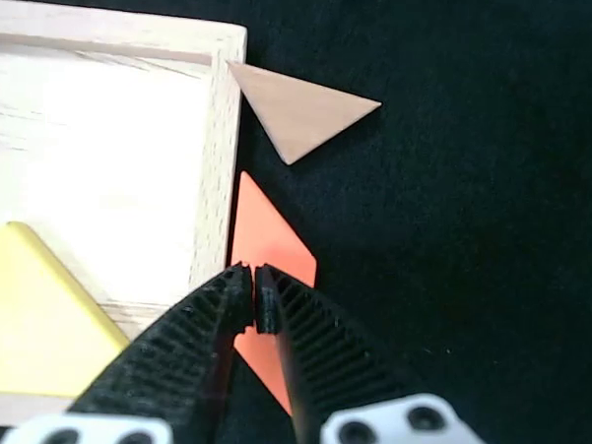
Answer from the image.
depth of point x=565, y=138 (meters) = 0.15
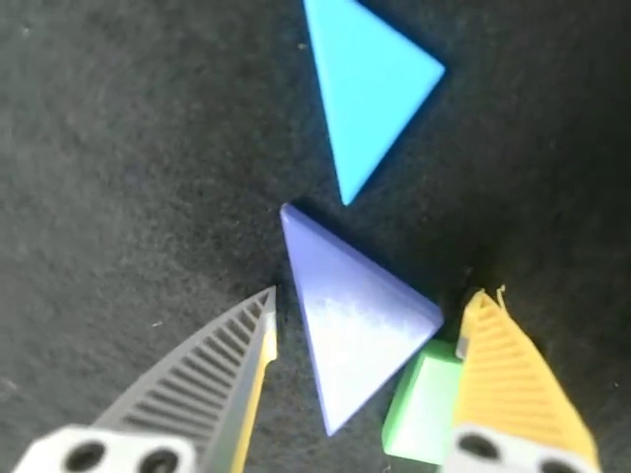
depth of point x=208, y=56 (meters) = 0.10
